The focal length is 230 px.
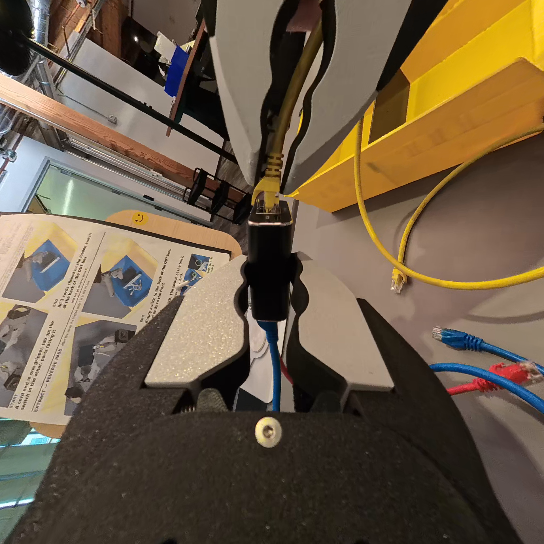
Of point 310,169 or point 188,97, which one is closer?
point 310,169

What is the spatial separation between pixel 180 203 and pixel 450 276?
14.573 ft

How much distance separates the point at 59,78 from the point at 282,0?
5.978 m

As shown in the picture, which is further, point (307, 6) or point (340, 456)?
point (307, 6)

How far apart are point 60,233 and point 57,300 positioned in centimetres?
10.8

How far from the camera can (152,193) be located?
384.7 centimetres

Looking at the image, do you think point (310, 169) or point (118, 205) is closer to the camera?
point (310, 169)

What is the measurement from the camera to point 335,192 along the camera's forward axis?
357 millimetres

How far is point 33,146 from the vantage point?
3.083m

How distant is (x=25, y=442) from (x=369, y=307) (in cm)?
742.4

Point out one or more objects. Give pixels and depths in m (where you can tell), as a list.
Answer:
- yellow bin (441, 103)
- red plug (512, 374): 0.174 m
- blue cord (276, 368)
- yellow plug (269, 197): 0.114 m
- grey table (456, 235): 0.250 m
- black switch (269, 250): 0.109 m

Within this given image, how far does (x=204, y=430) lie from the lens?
0.049 metres

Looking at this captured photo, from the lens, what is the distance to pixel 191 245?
398 millimetres

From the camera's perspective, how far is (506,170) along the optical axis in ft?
0.754

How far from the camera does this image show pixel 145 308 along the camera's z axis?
35.6 cm

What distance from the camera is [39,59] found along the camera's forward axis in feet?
8.254

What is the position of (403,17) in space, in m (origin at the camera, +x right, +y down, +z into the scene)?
(0.046, -0.089, 0.080)

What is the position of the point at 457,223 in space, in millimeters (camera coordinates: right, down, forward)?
(205, -54, 253)
